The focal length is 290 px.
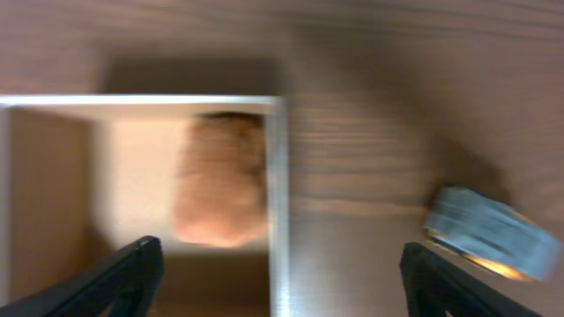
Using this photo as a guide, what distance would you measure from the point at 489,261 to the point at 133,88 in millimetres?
368

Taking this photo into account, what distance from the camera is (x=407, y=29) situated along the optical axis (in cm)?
30.2

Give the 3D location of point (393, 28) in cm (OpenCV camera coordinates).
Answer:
(12.1, -13.6, 30.1)

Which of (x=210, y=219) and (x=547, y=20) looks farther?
(x=547, y=20)

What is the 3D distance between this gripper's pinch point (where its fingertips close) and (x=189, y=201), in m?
0.130

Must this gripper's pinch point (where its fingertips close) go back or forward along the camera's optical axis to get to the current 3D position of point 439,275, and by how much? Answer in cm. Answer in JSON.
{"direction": "back", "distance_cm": 2.2}

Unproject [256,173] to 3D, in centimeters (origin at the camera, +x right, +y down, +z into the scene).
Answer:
(-1.8, 1.3, 22.0)

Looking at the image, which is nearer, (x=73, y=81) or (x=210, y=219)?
(x=210, y=219)

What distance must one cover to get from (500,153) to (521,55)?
0.109m

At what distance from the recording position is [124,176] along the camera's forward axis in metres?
0.284

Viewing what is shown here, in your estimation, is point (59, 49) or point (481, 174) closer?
point (59, 49)

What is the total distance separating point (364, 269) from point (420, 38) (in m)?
0.252

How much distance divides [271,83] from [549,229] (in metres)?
0.338

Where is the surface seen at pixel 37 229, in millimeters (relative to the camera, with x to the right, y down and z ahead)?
(-188, 56, 220)

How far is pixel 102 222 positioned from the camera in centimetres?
28.2

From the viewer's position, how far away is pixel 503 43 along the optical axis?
0.307 meters

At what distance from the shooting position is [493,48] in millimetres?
306

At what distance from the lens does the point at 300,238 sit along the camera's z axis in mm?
294

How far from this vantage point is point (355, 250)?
29.7 cm

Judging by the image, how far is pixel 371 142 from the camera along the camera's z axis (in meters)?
0.299

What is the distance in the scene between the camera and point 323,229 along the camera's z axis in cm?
29.5

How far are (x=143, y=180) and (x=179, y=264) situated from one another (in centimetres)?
9.2

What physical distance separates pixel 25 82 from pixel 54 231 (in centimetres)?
15.6

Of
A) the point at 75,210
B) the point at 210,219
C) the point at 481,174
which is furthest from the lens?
the point at 481,174

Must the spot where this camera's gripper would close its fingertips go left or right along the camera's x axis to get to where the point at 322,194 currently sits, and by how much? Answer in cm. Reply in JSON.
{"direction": "right", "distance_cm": 4.4}

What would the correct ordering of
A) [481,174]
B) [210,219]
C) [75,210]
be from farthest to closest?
[481,174] > [75,210] > [210,219]

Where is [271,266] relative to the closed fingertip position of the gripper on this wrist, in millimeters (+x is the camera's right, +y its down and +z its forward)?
(-7, 75, 192)
